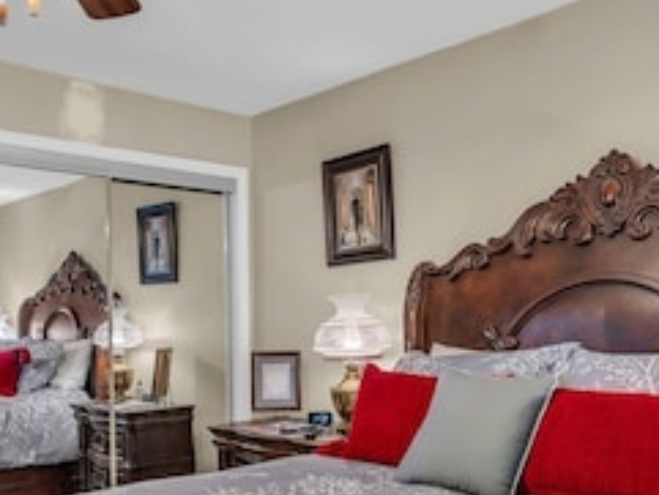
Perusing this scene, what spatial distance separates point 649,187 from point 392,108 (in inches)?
56.4

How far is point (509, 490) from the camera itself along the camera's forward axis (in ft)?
6.66

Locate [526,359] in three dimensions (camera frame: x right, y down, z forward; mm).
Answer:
(665, 386, 2627)

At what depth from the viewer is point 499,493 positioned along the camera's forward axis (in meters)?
2.02

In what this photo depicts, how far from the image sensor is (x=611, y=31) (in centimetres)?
301

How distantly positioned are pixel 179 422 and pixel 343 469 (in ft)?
6.73

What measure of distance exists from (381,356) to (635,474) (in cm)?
191

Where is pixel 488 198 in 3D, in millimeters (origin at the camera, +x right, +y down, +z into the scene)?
(676, -193, 3383)

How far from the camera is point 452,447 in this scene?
2.15 metres

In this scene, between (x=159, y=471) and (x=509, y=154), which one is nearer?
(x=509, y=154)

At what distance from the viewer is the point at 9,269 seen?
12.2 ft

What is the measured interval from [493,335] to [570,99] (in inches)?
37.6

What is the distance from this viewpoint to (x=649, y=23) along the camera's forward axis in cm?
290

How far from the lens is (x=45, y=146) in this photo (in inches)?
150

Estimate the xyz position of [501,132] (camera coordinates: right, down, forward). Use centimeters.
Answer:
(72, -46, 336)

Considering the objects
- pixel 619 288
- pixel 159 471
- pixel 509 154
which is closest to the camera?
pixel 619 288

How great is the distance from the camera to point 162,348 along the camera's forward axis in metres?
4.24

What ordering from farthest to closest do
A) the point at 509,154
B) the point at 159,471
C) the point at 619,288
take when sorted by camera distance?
the point at 159,471 → the point at 509,154 → the point at 619,288

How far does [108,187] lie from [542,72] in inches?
86.6

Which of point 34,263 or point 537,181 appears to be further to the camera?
point 34,263

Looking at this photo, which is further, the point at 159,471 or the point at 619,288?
the point at 159,471

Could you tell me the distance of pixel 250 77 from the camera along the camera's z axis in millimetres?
3968

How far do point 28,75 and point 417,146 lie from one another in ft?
5.99
